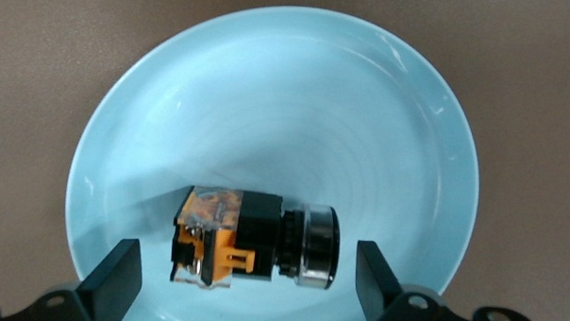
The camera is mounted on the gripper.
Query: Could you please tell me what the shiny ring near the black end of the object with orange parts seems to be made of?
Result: Shiny metal, or a metallic-looking finish
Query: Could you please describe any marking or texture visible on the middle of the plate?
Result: The middle of the plate shows faint circular rings.
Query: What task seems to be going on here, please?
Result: Picking up an electrical switch
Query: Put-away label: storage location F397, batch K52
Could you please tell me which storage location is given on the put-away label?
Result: The storage location on the label is F397.
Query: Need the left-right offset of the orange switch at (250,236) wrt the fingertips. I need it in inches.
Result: 0.1in right
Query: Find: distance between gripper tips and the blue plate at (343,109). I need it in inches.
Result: 3.2in
